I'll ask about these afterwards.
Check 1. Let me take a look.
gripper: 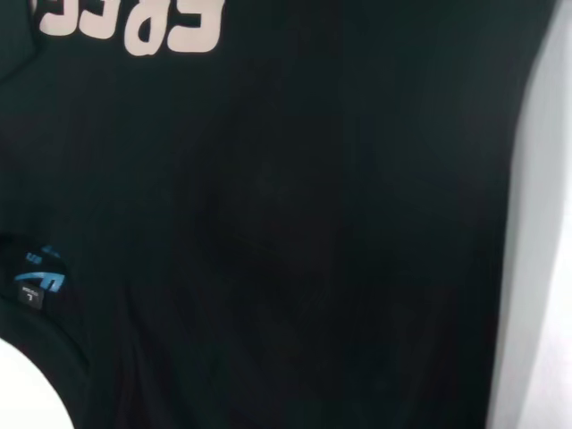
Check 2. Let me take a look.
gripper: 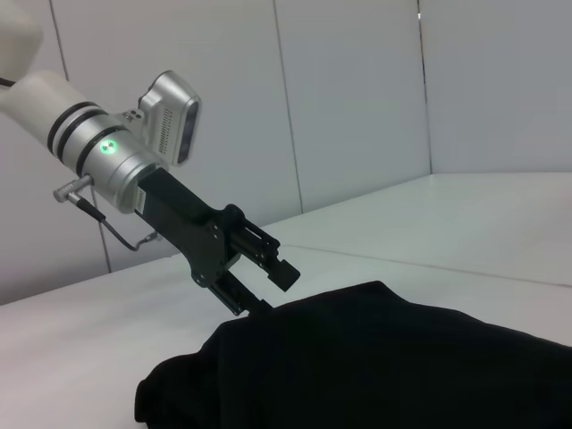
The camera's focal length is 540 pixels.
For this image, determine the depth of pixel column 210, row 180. Approximately 0.949m
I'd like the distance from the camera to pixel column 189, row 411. Approximately 0.368m
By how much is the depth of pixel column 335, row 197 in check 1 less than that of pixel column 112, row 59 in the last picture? 0.593m
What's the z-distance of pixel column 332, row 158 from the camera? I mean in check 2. Approximately 1.117m
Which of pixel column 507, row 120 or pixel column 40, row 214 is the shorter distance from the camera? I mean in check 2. Pixel column 40, row 214
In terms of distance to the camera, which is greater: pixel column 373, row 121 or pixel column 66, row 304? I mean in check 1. Pixel column 66, row 304
